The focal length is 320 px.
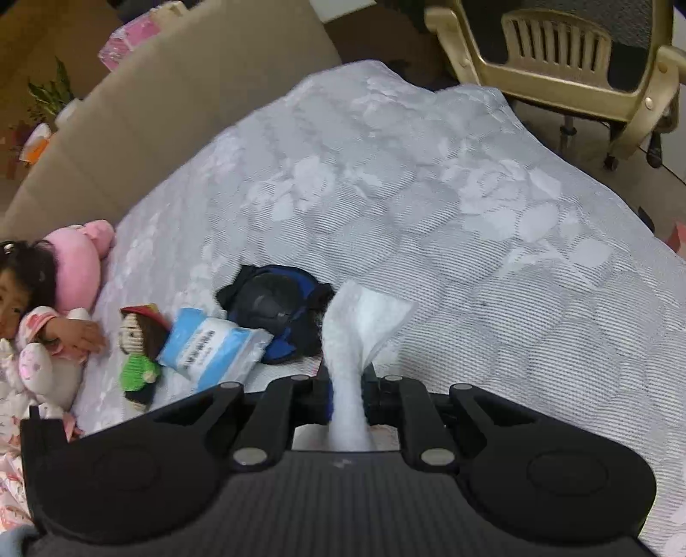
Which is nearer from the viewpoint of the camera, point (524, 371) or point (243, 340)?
point (524, 371)

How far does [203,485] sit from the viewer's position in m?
0.045

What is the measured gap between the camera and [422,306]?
0.256 meters

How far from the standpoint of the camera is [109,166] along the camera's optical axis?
62.6cm

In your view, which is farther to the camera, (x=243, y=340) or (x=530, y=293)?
(x=243, y=340)

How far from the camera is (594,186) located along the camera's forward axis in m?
0.243

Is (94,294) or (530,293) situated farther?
(94,294)

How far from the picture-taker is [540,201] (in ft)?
0.826

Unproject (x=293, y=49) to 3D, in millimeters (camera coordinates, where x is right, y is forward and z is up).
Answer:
(-123, 616, 593)

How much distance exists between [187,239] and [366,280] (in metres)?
0.339

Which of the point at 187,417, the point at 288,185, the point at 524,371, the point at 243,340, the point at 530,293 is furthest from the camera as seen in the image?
the point at 288,185

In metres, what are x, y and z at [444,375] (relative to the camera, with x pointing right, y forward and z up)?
(0.072, 0.216, -0.061)

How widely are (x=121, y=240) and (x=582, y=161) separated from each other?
120.6 cm

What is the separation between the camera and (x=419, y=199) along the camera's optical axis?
0.311 meters

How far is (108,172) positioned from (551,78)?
1.004 m

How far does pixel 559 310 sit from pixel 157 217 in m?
0.693

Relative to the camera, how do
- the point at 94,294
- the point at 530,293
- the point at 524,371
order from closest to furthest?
the point at 524,371
the point at 530,293
the point at 94,294

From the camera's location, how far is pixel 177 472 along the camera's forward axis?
0.047m

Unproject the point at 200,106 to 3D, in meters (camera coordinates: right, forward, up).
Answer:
(-0.351, 0.631, 0.453)

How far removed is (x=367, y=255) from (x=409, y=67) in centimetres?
137.4

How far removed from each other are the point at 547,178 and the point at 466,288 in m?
0.155

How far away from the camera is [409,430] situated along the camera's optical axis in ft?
0.222

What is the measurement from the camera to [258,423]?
0.069m
